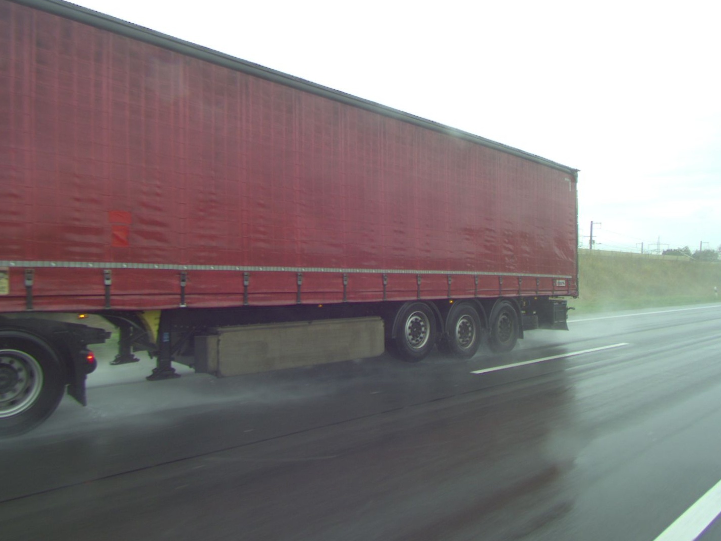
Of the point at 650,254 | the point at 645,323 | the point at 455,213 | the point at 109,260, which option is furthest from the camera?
the point at 650,254

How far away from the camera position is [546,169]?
427 inches

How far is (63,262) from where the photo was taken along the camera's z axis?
4.71 m

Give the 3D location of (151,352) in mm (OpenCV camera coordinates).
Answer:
(-2261, 845, 5345)

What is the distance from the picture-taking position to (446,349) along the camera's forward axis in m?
9.51

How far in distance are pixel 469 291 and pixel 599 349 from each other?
313 cm

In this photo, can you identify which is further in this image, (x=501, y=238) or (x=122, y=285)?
(x=501, y=238)

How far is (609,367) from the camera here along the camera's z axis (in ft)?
27.2

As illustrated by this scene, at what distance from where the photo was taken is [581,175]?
11997 mm

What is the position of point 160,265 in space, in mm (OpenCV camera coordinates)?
(-2144, -56, 5320)

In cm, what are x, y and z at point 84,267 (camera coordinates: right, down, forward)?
(-271, -3, 487)

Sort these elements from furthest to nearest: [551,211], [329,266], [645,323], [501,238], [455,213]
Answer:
[645,323], [551,211], [501,238], [455,213], [329,266]

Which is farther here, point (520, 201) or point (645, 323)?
point (645, 323)

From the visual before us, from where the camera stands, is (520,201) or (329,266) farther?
(520,201)

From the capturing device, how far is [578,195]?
11.9 m

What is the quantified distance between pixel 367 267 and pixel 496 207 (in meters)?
3.55

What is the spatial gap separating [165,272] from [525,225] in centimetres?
743

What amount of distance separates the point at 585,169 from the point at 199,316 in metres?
9.73

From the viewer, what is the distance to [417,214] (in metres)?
8.11

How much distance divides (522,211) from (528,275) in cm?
125

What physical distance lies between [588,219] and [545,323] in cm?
261

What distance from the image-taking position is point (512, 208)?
9.95 metres

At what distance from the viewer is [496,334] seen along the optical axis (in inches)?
386
